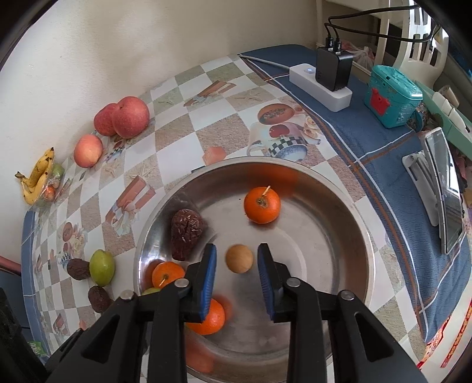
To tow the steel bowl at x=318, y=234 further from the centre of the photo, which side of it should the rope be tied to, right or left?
Right
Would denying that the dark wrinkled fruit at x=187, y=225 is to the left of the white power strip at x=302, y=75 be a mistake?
Yes
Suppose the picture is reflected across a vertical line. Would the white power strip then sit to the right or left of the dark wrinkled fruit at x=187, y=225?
Left
